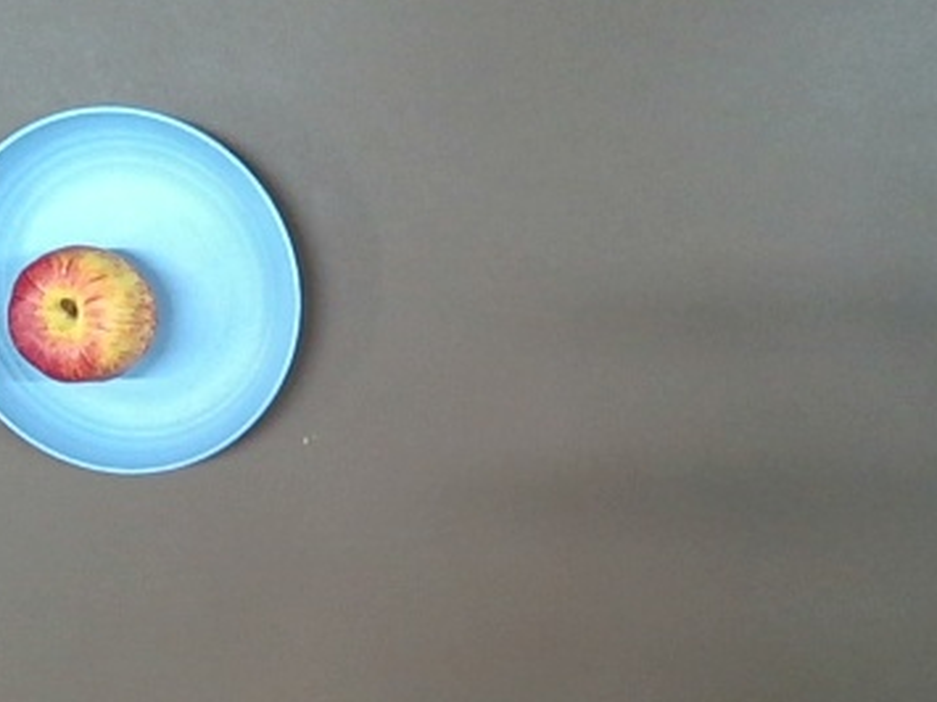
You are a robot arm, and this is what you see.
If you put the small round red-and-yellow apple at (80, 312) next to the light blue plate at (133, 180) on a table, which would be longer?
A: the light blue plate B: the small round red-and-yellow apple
A
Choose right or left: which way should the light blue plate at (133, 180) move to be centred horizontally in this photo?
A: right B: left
A
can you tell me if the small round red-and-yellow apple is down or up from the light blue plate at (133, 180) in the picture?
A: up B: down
B
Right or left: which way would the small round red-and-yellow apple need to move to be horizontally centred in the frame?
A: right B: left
A
